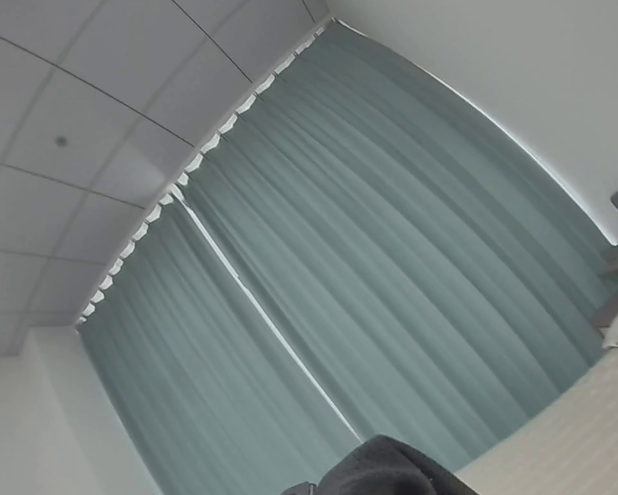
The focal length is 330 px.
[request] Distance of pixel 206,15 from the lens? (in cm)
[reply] 170 cm.
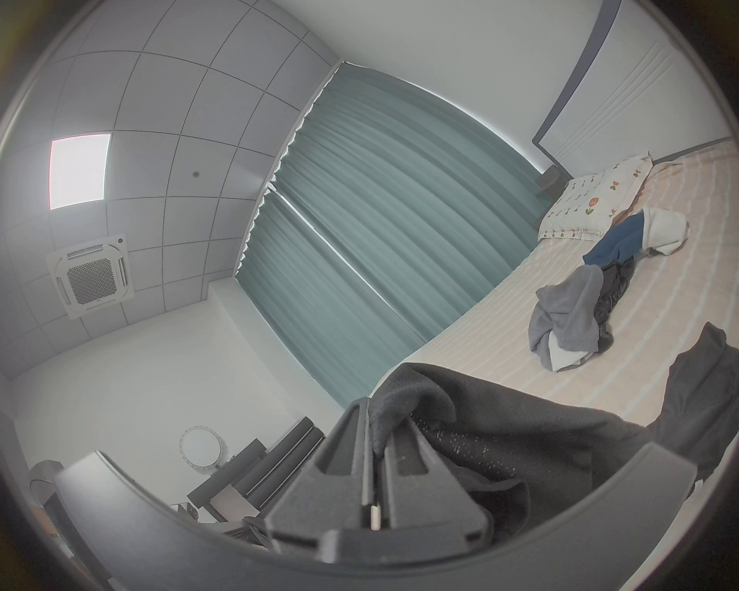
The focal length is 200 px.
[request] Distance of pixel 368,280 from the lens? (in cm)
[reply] 191 cm.
